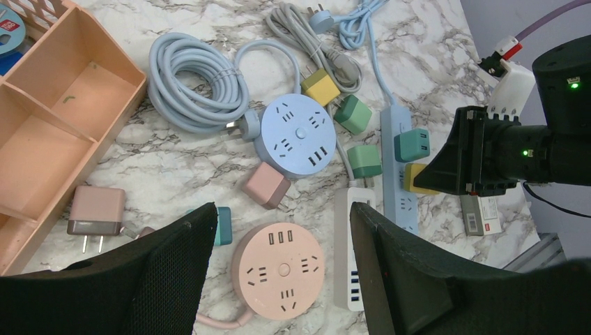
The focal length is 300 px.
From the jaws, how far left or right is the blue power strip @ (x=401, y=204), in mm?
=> right by 161 millimeters
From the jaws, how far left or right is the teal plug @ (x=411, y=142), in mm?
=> right by 172 millimeters
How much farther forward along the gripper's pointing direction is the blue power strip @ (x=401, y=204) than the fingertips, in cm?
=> 16.7 centimeters
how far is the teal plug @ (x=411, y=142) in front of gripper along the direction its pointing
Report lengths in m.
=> 0.225 meters
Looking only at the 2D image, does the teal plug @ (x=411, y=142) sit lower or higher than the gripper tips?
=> higher
